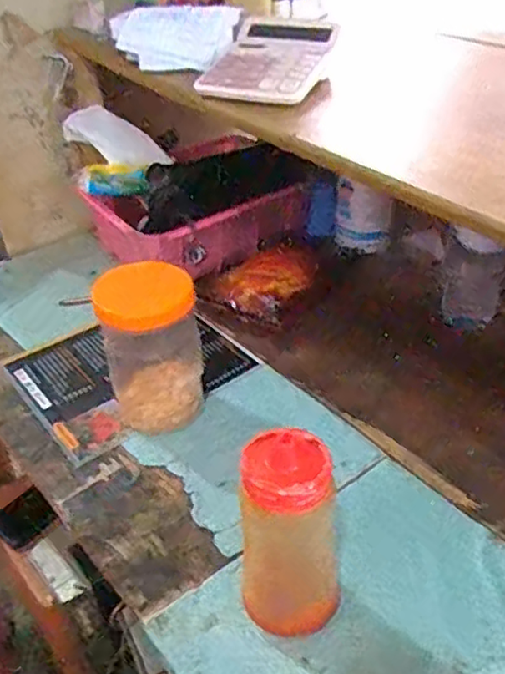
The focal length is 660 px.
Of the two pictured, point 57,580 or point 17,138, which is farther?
point 17,138

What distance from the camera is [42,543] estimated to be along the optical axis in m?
0.978

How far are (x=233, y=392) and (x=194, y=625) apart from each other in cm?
28.3

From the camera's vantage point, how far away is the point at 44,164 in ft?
3.946

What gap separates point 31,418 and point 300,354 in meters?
0.315

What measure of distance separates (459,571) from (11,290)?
0.733 metres

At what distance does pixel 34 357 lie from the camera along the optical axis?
32.63 inches

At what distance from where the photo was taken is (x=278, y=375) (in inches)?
30.39

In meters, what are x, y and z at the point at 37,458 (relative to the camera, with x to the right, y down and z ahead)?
(-0.230, 0.131, 0.706)

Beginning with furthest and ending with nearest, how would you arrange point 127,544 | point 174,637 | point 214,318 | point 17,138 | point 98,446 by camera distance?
1. point 17,138
2. point 214,318
3. point 98,446
4. point 127,544
5. point 174,637

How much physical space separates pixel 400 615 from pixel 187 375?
33.5cm

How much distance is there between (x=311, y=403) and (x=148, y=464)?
18.9cm

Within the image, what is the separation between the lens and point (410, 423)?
701 millimetres

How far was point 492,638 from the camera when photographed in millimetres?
508

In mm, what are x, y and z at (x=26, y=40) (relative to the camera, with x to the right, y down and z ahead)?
(-283, -370, 854)

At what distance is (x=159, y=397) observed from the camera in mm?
725

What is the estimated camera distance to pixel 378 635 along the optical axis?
1.697ft

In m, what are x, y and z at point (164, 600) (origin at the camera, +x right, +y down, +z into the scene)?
(-0.074, 0.224, 0.555)

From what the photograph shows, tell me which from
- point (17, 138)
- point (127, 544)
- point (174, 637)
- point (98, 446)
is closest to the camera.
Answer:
point (174, 637)

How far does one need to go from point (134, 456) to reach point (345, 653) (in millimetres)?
296

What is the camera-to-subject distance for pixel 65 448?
2.326 ft

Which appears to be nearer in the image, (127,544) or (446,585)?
(446,585)

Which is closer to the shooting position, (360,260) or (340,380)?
(340,380)
